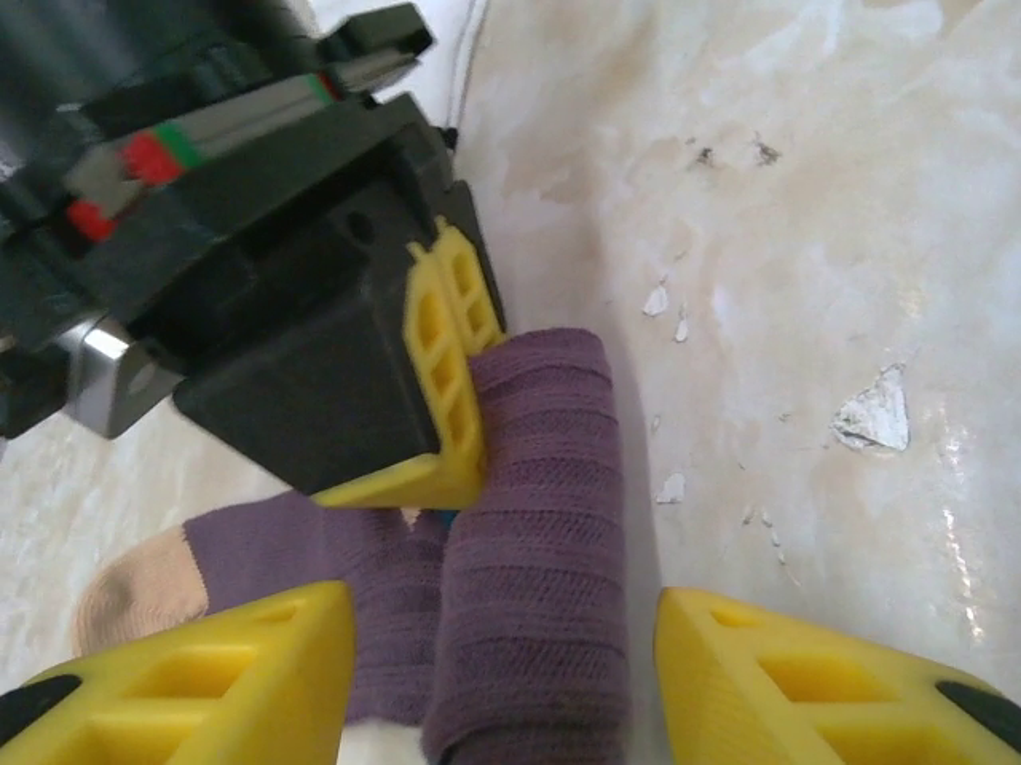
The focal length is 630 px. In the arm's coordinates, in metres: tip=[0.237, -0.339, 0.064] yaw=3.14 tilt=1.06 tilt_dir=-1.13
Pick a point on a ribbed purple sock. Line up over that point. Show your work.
Ribbed purple sock: at (530, 689)
Going straight down, the gripper lands at: (580, 628)
Gap right in the picture ≈ -0.007 m
Gap up in the picture ≈ -0.010 m
Picture right, in the arm's axes = (cos(yaw), sin(yaw)) = (cos(3.14), sin(3.14)) = (-1.000, 0.002)
Picture up, in the arm's axes = (-sin(yaw), cos(yaw)) = (-0.002, -1.000)
Move = gap right × picture right + gap up × picture up = -0.007 × (-1.000, 0.002) + (-0.010) × (-0.002, -1.000) = (0.007, 0.010) m
New position = tip + move = (0.237, -0.339) + (0.007, 0.010) = (0.244, -0.329) m
Length of the move = √(0.007² + 0.010²) = 0.012 m
Lined up before the move (within 0.02 m)? 0.012 < 0.02, so yes
